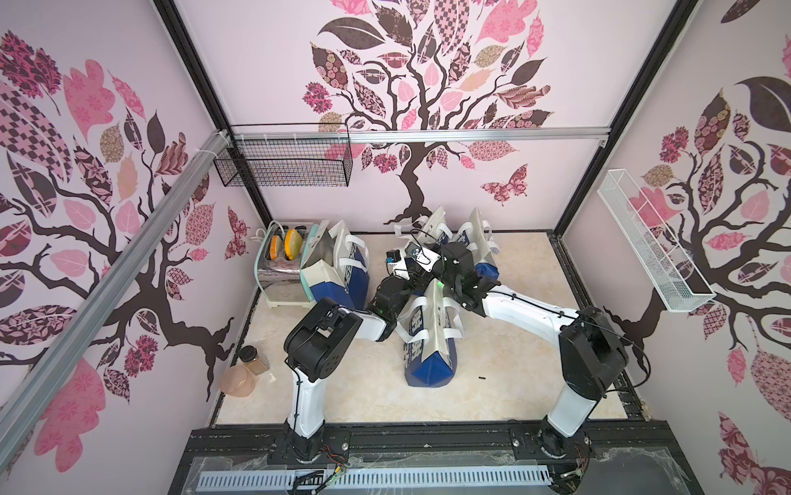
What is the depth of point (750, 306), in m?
0.588
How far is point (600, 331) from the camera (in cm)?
48.4
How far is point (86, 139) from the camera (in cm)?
53.1
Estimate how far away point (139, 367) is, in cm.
63.7
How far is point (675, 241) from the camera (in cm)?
74.1
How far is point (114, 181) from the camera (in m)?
0.579
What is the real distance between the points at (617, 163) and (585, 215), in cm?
24.1
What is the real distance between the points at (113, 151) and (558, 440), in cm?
108.4
